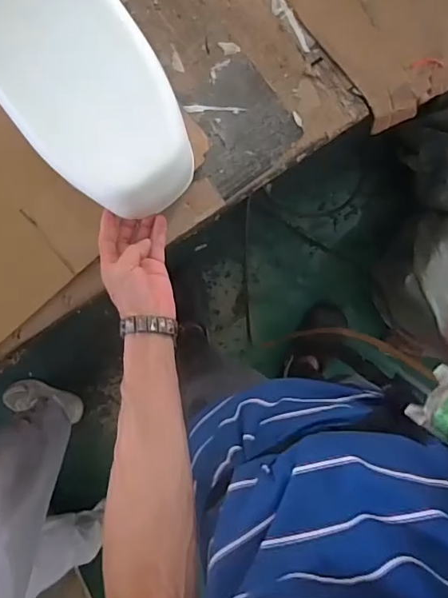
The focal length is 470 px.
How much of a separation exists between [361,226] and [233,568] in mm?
1153

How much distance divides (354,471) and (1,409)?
1.25 metres

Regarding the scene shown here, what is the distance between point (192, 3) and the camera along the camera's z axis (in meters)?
0.64

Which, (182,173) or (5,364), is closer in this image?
(182,173)

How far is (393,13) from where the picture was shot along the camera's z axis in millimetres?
675

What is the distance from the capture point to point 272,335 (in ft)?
4.71

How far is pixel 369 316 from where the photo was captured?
142.5cm

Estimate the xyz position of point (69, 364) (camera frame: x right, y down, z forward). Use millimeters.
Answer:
(-491, 196, 1450)

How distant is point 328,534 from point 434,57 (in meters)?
0.65

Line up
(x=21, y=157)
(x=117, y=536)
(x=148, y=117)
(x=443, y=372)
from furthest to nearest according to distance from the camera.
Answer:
1. (x=21, y=157)
2. (x=148, y=117)
3. (x=117, y=536)
4. (x=443, y=372)

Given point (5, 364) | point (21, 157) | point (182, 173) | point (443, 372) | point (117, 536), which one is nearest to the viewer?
point (443, 372)

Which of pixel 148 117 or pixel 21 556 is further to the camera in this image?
pixel 21 556

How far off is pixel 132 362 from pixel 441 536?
28.6 centimetres

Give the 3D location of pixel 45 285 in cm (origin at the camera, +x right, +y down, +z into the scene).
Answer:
(-25.8, -2.2, 64.4)

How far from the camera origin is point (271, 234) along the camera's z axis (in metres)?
1.40

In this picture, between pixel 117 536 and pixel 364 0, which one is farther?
pixel 364 0

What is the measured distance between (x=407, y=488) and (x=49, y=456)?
805 millimetres

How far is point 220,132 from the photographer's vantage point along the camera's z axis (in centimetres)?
66.7

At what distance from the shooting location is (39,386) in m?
1.38

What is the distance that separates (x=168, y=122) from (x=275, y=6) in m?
0.33

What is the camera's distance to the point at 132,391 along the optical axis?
47.8cm

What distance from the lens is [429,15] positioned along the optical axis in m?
0.68

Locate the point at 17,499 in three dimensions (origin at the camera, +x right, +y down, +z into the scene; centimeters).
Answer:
(-34.4, 32.3, 78.1)
